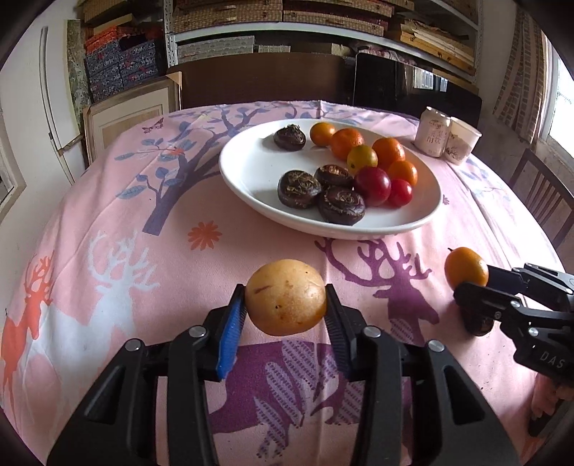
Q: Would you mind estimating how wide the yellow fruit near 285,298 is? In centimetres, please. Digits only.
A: 4
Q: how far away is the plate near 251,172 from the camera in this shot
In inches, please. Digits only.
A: 9
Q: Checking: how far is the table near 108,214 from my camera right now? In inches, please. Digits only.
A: 8
